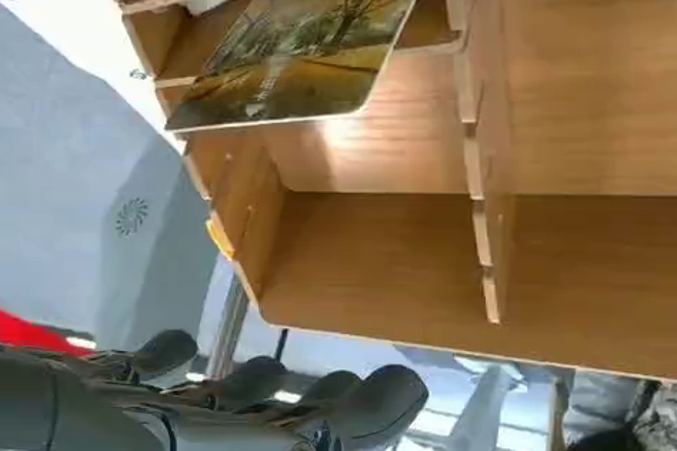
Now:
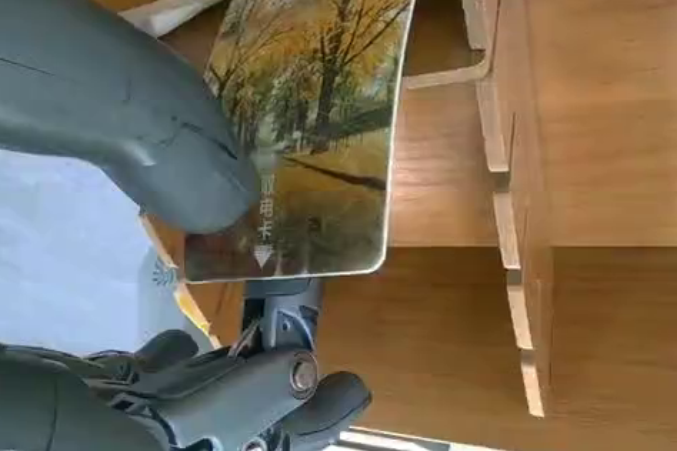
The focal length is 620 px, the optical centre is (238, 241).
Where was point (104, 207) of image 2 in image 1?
[68, 156]
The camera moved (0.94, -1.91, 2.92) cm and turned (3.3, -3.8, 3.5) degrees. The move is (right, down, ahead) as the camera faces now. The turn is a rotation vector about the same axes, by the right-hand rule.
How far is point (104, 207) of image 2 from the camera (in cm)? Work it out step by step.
Same point in image 1: (68, 156)
Lens distortion: small
Corrected for the turn = (68, 156) rotated by (-3.3, 3.8, -3.5) degrees = (109, 202)
Shift in x = 109 − 104 = 5 px, too small to triangulate
Depth ≈ 244.8 cm
